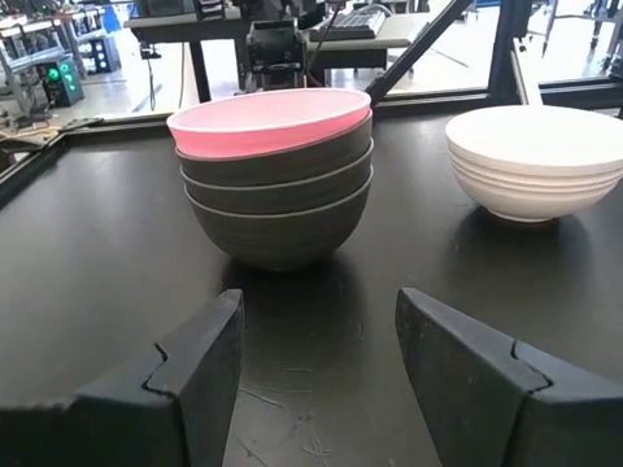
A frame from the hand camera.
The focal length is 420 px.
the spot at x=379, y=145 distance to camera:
60 centimeters
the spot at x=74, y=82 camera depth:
449 centimeters
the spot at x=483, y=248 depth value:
37 centimeters
